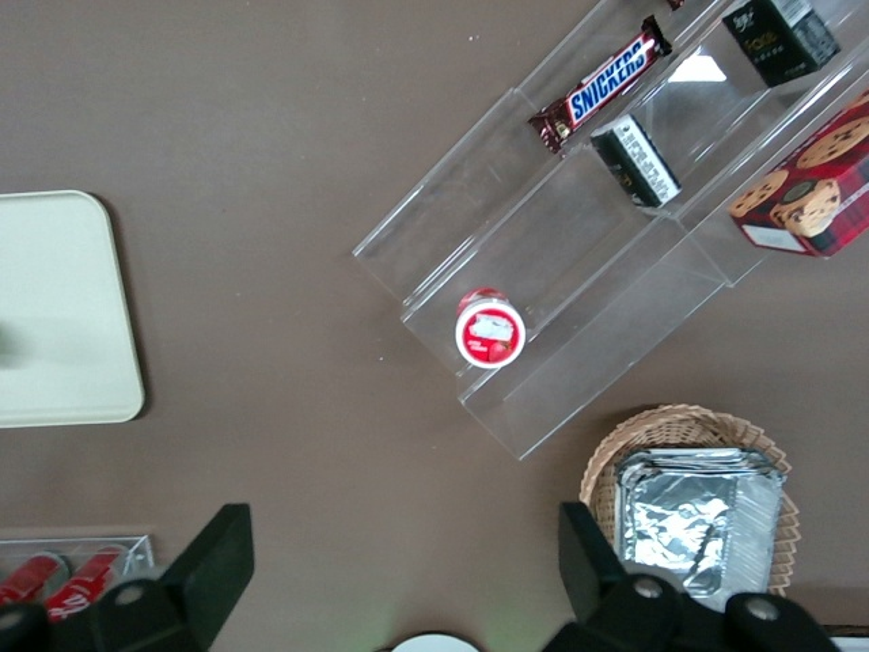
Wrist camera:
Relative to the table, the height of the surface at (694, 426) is 23 mm.
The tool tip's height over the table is 433 mm.
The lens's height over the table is 572 mm.
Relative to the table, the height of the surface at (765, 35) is 128 mm.
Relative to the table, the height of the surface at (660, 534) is 51 mm.
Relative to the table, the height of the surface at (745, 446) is 54 mm.
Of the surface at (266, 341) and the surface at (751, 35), the surface at (266, 341) is lower.
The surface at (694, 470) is 66 mm above the table.
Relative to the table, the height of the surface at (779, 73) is 116 mm.
